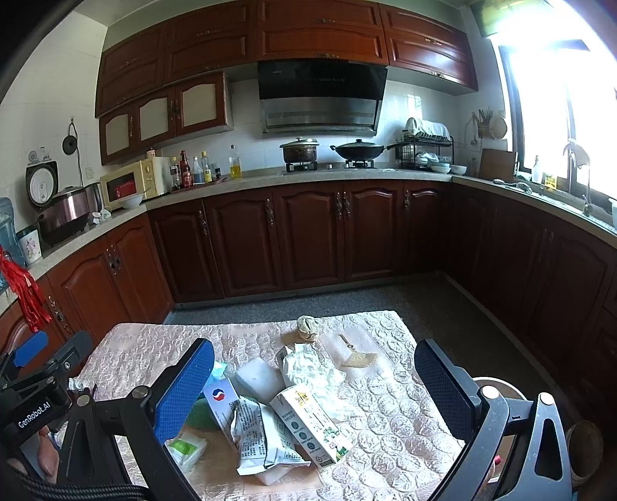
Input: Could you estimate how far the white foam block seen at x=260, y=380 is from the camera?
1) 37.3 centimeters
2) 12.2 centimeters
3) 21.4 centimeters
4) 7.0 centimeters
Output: 1)
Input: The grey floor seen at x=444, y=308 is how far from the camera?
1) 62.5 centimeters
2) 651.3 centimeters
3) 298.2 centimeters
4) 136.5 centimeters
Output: 4)
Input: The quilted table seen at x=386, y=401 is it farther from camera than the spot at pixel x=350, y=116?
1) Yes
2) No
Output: 2)
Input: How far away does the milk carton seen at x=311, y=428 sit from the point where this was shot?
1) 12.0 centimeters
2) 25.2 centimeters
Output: 2)
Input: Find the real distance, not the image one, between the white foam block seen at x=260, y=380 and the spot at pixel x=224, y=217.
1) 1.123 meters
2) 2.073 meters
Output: 1)
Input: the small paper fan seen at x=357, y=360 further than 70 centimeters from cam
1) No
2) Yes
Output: 1)
